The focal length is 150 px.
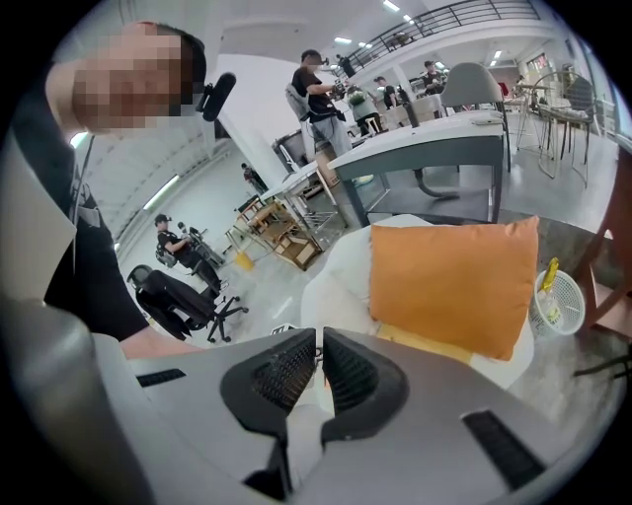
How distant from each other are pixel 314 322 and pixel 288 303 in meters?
0.916

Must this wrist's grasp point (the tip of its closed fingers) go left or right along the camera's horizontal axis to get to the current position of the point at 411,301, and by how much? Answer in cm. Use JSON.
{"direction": "right", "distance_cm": 27.1}

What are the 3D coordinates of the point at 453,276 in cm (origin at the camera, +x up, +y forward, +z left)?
(-5.7, 29.0, -32.7)

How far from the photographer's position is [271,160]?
1.735m

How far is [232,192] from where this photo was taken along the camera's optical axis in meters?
3.665

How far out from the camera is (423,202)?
0.663 m

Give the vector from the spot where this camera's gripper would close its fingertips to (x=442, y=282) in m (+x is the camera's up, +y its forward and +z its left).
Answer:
(-0.021, 0.204, -0.316)

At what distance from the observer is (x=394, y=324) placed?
457 mm

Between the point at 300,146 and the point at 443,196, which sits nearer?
the point at 443,196

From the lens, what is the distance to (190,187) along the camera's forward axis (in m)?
3.063

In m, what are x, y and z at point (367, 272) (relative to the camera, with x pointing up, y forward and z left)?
(-0.075, 0.551, -0.182)

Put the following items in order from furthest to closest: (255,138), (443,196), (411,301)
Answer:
1. (255,138)
2. (443,196)
3. (411,301)

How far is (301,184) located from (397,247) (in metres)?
1.197

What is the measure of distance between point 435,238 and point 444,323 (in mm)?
233

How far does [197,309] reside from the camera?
3.542ft

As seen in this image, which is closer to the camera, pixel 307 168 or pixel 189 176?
pixel 307 168

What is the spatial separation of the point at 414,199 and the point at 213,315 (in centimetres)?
185.6

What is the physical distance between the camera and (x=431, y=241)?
0.357 meters

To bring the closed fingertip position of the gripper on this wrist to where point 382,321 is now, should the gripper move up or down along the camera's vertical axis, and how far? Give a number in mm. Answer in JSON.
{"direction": "down", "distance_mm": 197}

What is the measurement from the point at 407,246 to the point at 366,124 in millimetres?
2831

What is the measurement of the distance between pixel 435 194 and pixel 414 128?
0.342 meters

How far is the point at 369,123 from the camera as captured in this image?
198.5cm

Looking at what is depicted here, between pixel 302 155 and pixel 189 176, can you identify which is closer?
pixel 302 155

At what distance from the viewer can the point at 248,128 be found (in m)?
1.489

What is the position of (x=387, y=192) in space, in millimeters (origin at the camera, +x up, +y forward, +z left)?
(413, 928, -461)

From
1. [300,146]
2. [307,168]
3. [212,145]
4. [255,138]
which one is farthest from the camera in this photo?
[212,145]

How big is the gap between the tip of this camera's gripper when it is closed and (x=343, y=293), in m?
0.486
